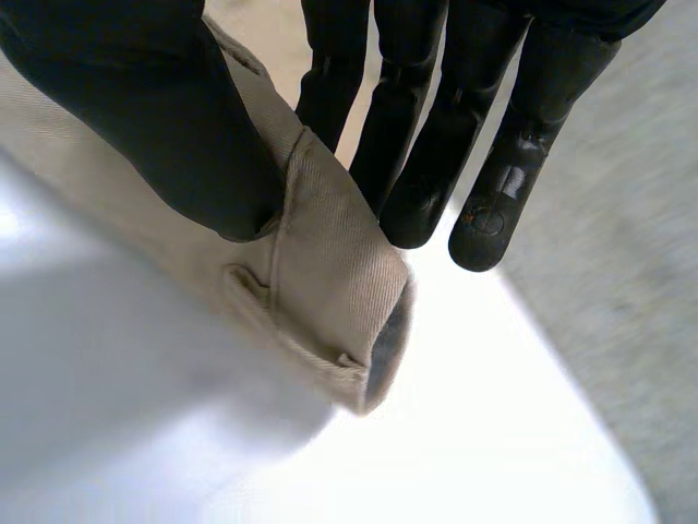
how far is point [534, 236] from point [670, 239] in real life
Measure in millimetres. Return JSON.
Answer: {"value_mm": 151}
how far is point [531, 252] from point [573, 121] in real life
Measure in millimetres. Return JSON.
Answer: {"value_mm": 175}
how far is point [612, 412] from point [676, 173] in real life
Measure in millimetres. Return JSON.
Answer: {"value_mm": 318}
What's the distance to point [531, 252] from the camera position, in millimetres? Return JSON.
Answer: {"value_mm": 587}
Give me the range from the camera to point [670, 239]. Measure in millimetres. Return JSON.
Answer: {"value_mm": 511}
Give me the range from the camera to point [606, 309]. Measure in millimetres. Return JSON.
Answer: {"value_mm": 556}
